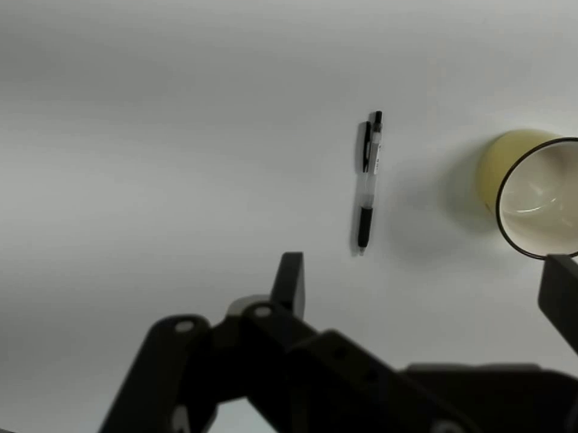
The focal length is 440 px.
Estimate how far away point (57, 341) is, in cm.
50.1
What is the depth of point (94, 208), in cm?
44.3
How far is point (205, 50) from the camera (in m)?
0.386
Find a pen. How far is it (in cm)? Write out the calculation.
Pixel: (373, 148)
Edges: (362, 254), (376, 111)
Size in the image = √((376 - 362)² + (254 - 111)²) = 144 px
Actual size ≈ 14.1 cm
Depth = focal length · actual size / size in the image = 440 · 14.1 / 144 = 43.1 cm
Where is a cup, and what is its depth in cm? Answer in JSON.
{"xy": [553, 188], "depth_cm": 39.8}
